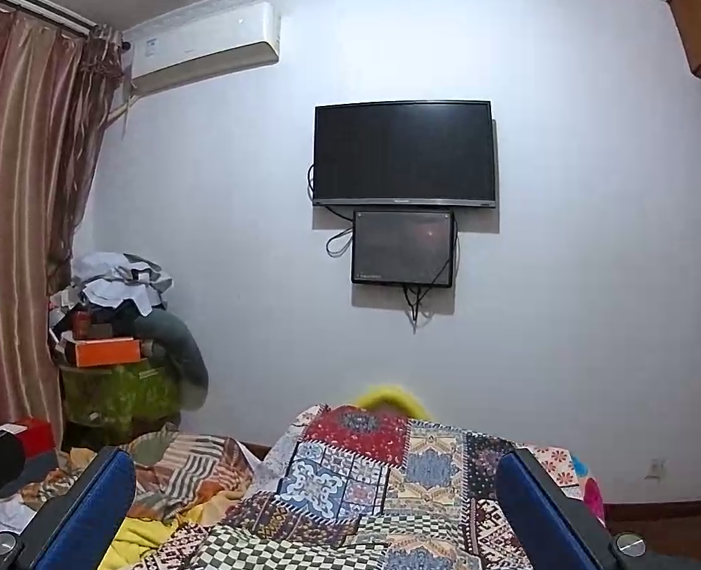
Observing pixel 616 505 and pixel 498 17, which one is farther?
pixel 498 17

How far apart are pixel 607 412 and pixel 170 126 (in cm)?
248.5

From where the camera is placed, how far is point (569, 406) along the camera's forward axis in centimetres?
154.5

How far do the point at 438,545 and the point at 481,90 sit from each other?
167.4cm

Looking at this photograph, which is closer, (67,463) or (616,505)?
(67,463)

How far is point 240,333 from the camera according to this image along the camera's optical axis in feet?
6.232

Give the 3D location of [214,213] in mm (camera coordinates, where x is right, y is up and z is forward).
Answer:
(-633, 346, 1933)

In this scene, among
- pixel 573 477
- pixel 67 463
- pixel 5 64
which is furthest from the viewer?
pixel 5 64

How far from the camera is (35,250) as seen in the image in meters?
1.640

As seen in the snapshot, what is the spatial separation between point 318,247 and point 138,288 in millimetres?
805

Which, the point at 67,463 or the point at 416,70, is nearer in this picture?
the point at 67,463

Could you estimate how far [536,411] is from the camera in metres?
1.582

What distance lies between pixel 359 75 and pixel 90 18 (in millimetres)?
1670

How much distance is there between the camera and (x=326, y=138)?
68.30 inches

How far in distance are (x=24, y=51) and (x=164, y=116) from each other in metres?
0.913

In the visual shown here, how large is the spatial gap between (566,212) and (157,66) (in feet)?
6.813

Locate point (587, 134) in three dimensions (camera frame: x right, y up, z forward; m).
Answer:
(0.995, 0.649, 1.523)

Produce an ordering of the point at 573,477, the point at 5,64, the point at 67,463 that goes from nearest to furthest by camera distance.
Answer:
1. the point at 573,477
2. the point at 67,463
3. the point at 5,64

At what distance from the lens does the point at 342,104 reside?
1719 millimetres

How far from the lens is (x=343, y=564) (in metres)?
0.488

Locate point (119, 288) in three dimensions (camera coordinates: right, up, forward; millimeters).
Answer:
(-1005, 5, 1684)

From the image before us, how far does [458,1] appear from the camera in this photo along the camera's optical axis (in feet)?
5.403

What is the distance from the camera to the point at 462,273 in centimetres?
166.0
